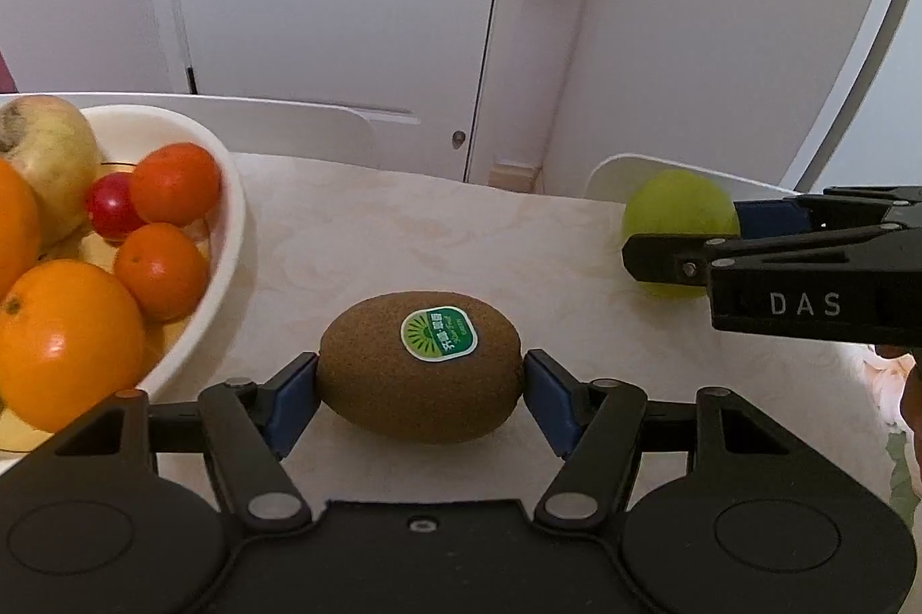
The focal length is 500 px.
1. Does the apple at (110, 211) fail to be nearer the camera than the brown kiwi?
yes
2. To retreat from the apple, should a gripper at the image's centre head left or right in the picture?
right
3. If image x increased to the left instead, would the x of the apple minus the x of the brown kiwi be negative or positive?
positive
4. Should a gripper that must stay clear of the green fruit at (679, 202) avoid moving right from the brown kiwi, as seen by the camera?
yes
